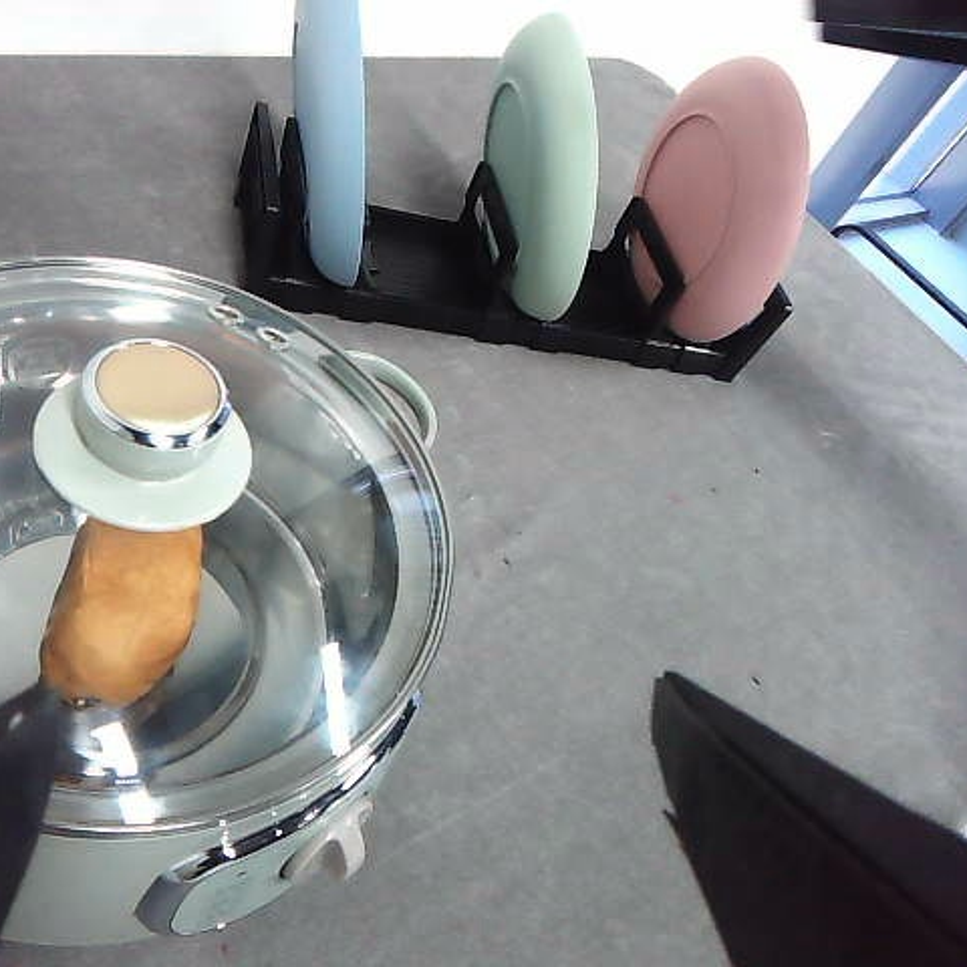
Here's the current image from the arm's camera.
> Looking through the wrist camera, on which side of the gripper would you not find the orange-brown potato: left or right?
Right.
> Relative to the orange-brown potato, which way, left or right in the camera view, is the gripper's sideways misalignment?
Right.
